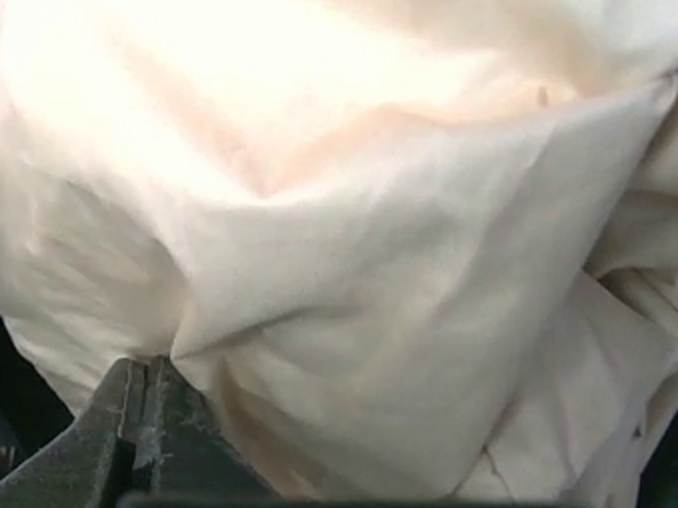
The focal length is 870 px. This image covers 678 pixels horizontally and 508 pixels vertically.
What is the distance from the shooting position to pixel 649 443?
16.9 centimetres

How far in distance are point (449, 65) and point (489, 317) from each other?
0.099 feet

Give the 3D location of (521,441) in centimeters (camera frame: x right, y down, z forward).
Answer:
(2.5, 2.7, 12.9)

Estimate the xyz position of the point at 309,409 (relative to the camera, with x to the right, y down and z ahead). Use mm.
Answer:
(-4, 21, 119)

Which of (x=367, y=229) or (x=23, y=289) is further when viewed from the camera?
(x=23, y=289)

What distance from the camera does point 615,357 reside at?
0.14 m

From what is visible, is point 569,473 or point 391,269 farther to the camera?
point 569,473

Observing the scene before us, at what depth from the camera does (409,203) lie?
0.324 ft

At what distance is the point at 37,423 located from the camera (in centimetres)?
18.8

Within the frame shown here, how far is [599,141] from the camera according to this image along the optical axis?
9.7 cm

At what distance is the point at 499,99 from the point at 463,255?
1.8 centimetres

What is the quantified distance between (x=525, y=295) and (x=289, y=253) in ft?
0.09

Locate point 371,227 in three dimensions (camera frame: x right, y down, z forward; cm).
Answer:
(0.3, -0.3, 10.0)

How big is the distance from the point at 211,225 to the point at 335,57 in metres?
0.02

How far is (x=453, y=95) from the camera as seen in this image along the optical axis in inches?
3.98

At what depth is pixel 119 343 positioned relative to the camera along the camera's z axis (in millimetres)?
134

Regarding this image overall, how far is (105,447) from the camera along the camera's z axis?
9.6 cm

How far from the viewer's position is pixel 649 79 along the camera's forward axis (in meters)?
0.10

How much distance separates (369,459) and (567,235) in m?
0.04

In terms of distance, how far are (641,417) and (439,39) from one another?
0.07 metres

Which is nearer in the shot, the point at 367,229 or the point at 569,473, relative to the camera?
the point at 367,229
